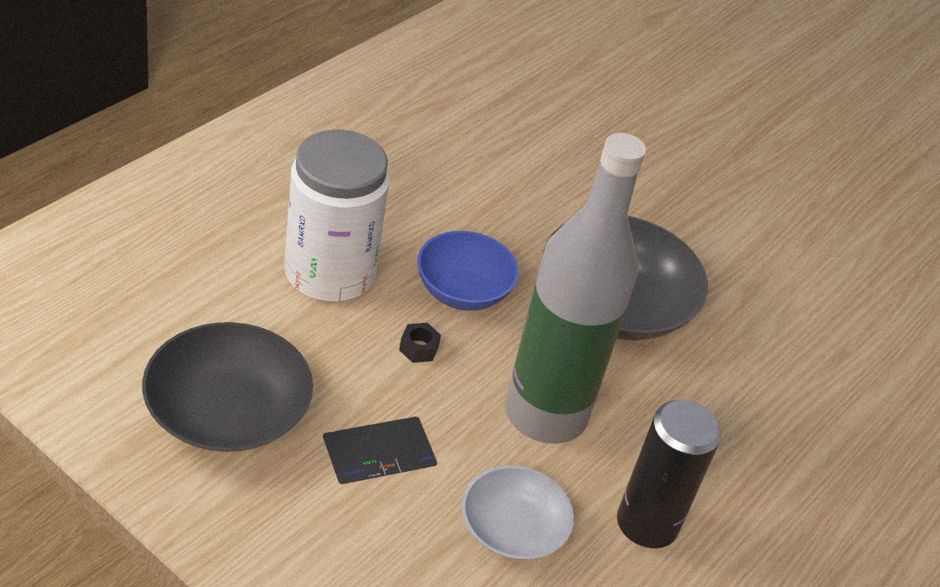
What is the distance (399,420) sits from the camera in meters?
1.153

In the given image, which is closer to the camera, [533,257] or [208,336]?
[208,336]

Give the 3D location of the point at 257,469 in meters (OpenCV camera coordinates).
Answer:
(-0.173, 0.143, 1.096)

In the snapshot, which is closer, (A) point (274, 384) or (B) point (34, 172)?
(A) point (274, 384)

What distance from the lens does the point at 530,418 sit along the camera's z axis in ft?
3.764

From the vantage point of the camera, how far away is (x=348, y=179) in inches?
45.22

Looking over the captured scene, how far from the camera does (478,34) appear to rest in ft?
5.194

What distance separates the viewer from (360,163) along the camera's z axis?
116.6 centimetres

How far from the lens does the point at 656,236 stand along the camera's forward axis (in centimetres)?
131.8

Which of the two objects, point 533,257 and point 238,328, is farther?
point 533,257

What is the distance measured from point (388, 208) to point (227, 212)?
159mm

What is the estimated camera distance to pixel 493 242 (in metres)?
1.283

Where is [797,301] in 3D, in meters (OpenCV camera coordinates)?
(0.326, 0.008, 1.338)

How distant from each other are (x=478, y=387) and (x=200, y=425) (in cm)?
24.5

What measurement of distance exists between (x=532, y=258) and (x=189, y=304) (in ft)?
1.106

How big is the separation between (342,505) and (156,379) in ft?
0.625

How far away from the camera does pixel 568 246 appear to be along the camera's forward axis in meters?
1.029
